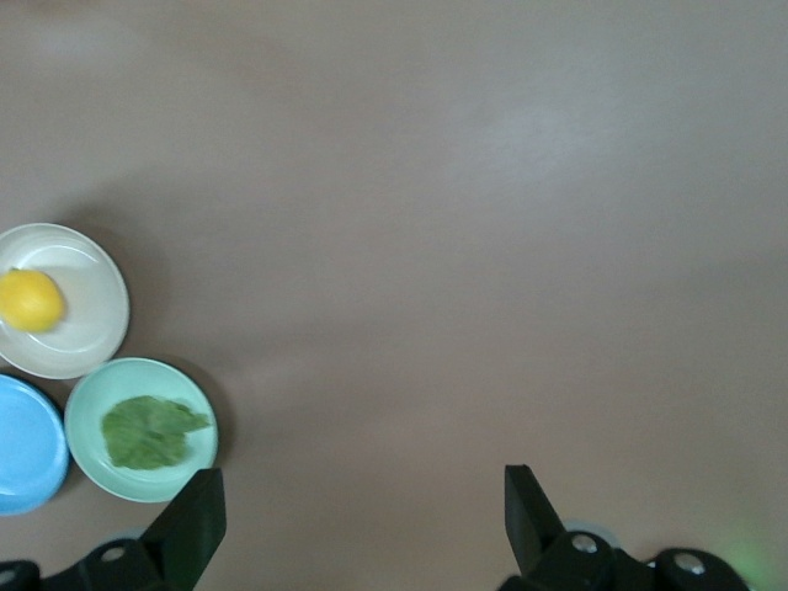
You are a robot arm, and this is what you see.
Tell me the width of the leaf in the real world.
(a) 16 centimeters
(b) 9 centimeters
b
What's the straight distance from the lemon at 31,301 over to the plate at 91,331?
(a) 2 centimeters
(b) 4 centimeters
(c) 7 centimeters
(d) 13 centimeters
c
